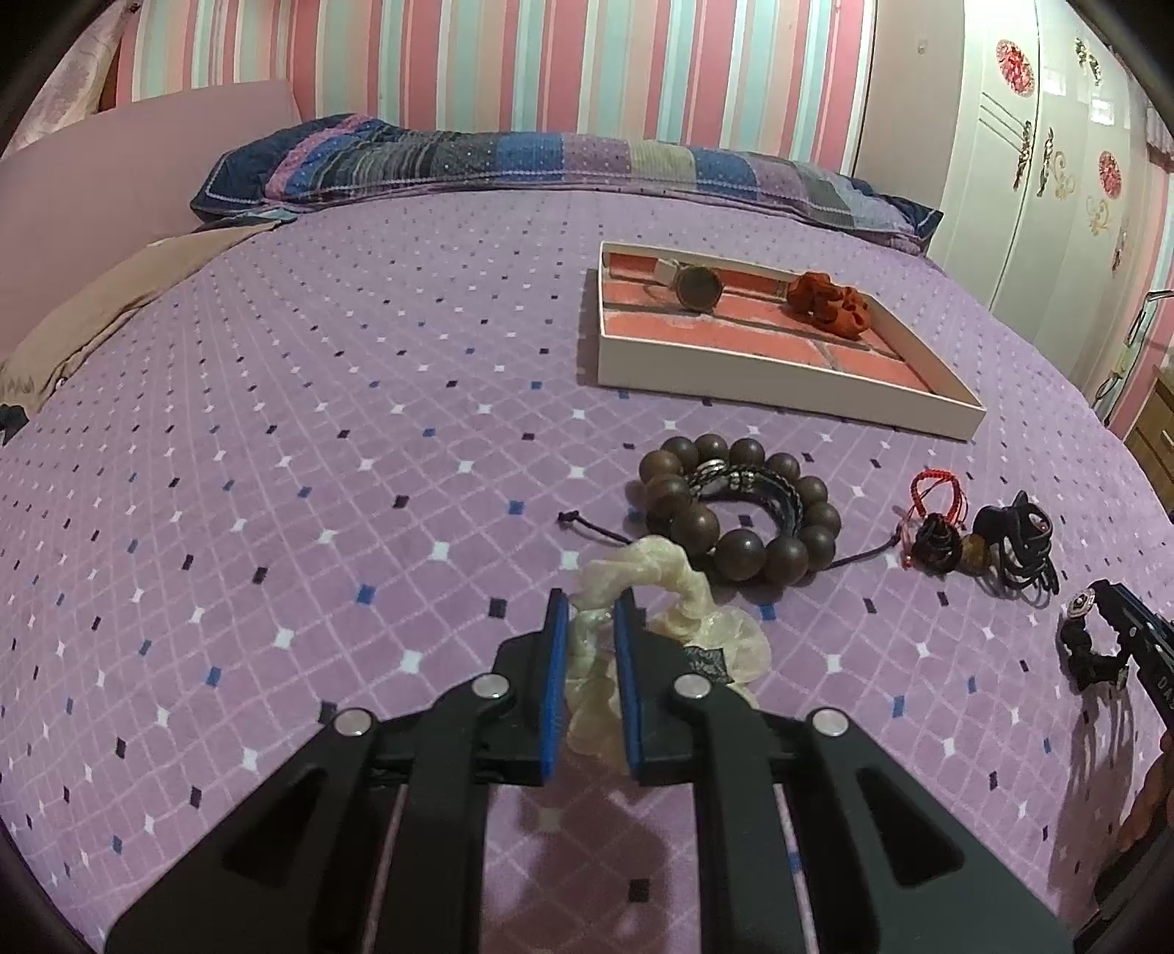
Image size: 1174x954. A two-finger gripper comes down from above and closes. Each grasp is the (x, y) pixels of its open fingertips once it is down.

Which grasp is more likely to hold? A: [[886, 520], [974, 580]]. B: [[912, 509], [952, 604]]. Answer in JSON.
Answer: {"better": "A", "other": "blocked"}

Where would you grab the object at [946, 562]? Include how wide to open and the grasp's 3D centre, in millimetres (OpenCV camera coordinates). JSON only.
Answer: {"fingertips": [[889, 518], [973, 587]], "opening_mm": 65, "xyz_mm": [180, 37, 184]}

